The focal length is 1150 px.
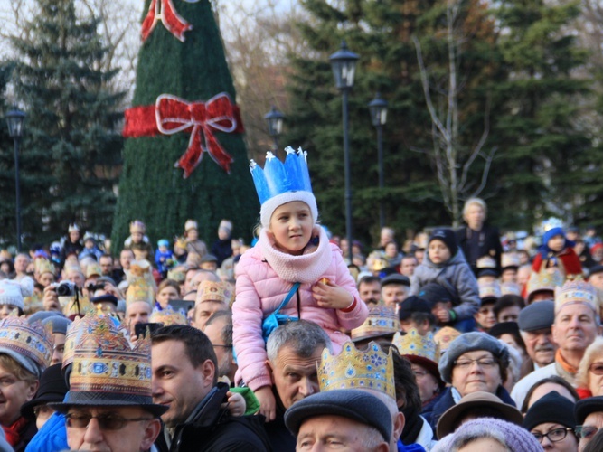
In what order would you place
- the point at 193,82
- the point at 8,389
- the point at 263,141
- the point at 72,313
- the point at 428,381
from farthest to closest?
the point at 263,141 → the point at 193,82 → the point at 72,313 → the point at 428,381 → the point at 8,389

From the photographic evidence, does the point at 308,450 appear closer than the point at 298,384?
Yes

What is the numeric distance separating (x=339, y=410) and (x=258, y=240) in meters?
2.28

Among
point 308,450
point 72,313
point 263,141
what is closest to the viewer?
point 308,450

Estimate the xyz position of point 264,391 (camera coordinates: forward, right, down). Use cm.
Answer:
(547, -18, 79)

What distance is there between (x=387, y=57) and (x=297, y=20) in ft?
23.4

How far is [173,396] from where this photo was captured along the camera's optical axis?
491 centimetres

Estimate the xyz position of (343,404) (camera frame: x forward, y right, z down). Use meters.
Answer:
(3.91, 0.14, 0.61)

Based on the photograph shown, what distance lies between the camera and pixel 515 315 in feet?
32.2

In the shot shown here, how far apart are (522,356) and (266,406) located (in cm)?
368

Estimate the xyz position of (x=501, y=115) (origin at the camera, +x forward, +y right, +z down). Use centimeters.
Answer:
(3631, 630, -349)

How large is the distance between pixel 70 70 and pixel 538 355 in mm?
30307

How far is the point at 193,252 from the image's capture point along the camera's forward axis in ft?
55.2

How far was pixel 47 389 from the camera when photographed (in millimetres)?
5601

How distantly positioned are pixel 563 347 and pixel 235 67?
124 feet

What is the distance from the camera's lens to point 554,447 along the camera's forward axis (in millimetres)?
5461

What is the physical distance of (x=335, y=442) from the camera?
3887 mm

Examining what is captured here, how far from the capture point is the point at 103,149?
120ft

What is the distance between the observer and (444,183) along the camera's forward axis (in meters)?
33.6

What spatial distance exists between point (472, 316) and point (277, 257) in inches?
176

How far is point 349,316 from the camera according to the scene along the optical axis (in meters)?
6.00

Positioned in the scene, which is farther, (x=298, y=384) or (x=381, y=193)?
(x=381, y=193)
